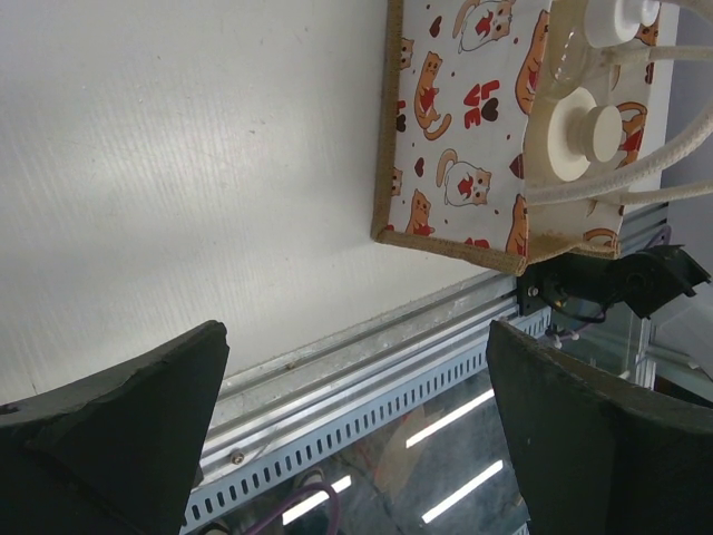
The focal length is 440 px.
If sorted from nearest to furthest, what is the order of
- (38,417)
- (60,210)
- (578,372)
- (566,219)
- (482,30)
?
(38,417)
(578,372)
(60,210)
(482,30)
(566,219)

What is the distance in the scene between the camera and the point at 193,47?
284 millimetres

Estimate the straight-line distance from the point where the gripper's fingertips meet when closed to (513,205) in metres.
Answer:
0.169

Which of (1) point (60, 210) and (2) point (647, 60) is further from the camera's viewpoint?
(2) point (647, 60)

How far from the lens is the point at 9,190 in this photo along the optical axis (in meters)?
0.248

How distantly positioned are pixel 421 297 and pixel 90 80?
33.2 cm

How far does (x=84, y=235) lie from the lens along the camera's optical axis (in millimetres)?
274

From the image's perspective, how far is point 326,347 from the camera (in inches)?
15.81

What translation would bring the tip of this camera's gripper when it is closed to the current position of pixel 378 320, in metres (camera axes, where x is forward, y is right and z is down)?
(0.280, 0.021, 0.029)

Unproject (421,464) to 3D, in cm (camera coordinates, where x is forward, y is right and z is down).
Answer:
(52.1, 7.8, 23.0)

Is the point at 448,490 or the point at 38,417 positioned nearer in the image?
the point at 38,417

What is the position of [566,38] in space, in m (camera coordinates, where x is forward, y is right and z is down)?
(0.261, 0.127, -0.141)

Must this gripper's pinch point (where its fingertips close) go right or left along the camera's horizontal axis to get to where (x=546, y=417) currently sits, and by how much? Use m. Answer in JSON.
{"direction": "right", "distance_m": 0.043}

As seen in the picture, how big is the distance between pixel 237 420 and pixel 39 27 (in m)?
0.300

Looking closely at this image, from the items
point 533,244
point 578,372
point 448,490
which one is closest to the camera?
point 578,372

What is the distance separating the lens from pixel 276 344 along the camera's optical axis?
37.1cm

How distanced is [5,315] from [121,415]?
9.51 inches

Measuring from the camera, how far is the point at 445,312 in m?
0.482

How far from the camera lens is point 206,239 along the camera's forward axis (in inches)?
12.49

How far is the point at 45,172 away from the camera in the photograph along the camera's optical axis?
0.255m

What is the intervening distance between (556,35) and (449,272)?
254 millimetres

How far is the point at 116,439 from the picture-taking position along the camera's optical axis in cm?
8.3

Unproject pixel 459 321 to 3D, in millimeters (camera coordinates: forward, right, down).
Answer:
(500, 117, 57)

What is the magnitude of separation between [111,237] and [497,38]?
0.278 metres

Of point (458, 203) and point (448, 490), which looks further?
point (448, 490)

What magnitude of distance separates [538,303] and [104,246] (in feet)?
1.661

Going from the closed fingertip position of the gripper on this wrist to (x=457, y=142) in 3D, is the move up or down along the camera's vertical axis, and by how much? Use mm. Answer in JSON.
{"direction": "up", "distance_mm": 110}
